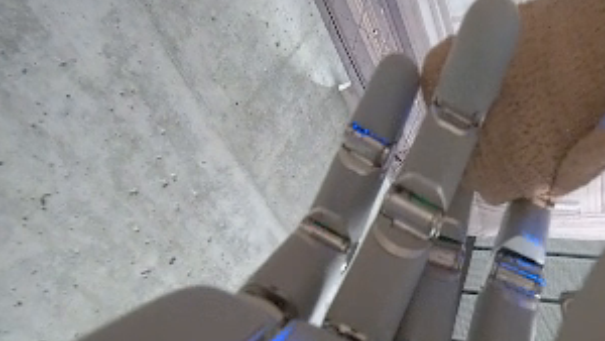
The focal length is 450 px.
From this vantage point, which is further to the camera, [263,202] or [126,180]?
[263,202]

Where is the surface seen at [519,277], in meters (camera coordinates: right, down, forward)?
(0.062, 0.028, 0.118)

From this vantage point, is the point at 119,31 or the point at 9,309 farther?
the point at 119,31

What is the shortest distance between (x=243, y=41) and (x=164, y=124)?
191 millimetres

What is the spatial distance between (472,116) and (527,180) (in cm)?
2.5

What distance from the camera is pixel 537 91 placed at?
105mm

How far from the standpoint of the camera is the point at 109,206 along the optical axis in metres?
0.602

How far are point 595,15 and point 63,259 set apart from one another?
0.568 meters

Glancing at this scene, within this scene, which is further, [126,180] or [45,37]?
[126,180]

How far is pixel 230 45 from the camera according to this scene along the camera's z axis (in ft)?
2.500

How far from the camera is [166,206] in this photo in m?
0.661

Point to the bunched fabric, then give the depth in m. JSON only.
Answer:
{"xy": [601, 63], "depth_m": 0.095}

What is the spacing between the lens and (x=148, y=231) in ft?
2.101

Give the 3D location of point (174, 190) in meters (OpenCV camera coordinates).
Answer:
(-0.155, 0.030, 0.671)

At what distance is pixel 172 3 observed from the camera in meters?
0.683

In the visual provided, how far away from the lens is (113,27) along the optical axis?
2.032 feet

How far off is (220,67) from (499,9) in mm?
663

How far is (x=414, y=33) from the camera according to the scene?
71.6 cm
